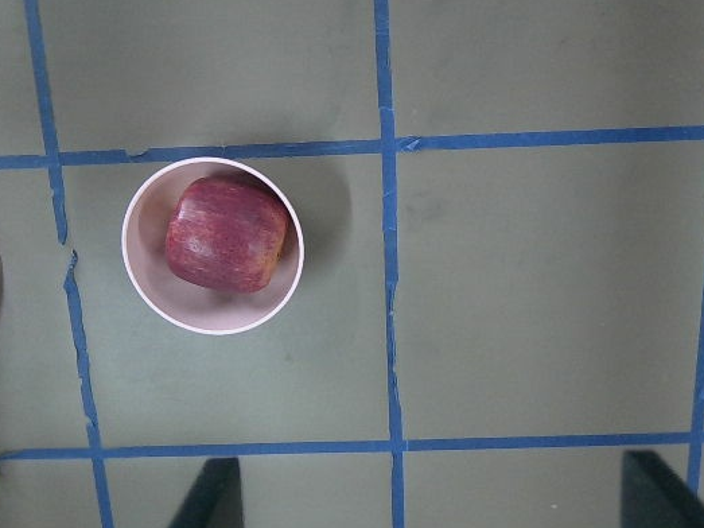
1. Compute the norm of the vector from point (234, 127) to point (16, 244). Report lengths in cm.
19.0
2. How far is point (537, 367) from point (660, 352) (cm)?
9.3
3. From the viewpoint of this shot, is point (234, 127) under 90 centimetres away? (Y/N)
Y
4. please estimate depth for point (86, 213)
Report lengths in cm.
46.9
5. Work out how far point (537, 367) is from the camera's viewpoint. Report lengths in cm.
47.4
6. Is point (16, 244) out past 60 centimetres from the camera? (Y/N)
N
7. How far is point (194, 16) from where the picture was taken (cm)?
42.8
